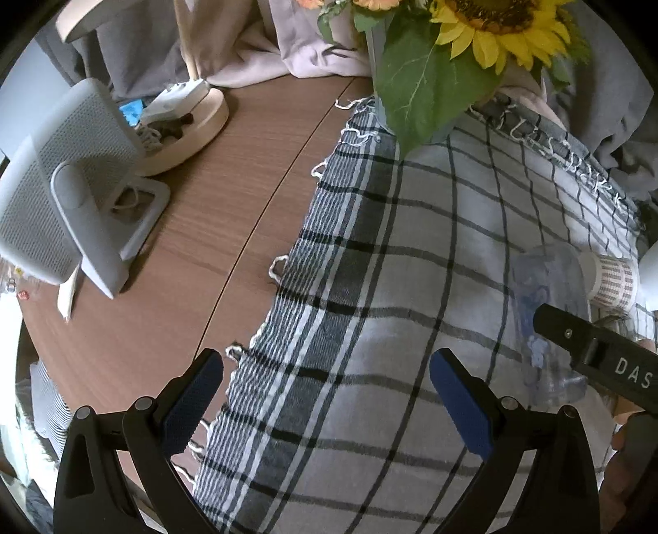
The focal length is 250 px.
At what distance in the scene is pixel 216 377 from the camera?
94 millimetres

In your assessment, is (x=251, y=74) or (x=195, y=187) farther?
(x=251, y=74)

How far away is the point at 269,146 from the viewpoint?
262mm

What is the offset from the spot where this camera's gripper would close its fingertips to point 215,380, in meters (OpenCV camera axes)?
(-0.046, 0.008, -0.037)

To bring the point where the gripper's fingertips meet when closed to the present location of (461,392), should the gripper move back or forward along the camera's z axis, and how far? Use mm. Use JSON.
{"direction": "back", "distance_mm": 55}

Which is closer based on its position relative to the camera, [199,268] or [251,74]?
[199,268]

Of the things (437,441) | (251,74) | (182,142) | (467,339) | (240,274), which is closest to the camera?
(437,441)

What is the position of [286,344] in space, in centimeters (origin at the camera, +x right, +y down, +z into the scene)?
(-2.9, 4.8, 18.1)

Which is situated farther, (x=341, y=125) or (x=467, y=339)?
(x=341, y=125)

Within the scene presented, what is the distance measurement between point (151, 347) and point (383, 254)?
0.741ft

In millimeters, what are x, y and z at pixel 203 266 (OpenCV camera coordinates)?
(-112, -12, 213)

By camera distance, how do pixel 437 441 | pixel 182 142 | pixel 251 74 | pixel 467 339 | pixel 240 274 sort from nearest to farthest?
pixel 437 441, pixel 467 339, pixel 240 274, pixel 182 142, pixel 251 74

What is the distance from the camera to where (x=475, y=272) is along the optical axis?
19.3cm

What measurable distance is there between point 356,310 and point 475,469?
0.175 meters

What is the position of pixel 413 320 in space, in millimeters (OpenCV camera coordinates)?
(66, 31, 182)

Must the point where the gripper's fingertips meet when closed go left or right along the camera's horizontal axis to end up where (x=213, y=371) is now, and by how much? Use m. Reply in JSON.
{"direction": "left", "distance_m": 0.046}

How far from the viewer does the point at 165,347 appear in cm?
18.8

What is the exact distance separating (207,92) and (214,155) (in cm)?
13.7

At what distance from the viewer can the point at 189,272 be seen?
0.696 feet

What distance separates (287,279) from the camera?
199mm

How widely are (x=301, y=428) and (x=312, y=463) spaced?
0.031 m

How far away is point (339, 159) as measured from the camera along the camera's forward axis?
24.2 cm

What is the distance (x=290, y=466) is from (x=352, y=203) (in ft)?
0.740

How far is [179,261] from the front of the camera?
21.6cm

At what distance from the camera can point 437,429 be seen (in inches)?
6.06

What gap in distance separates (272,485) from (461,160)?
369 mm

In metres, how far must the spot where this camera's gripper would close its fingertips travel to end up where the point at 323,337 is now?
0.052
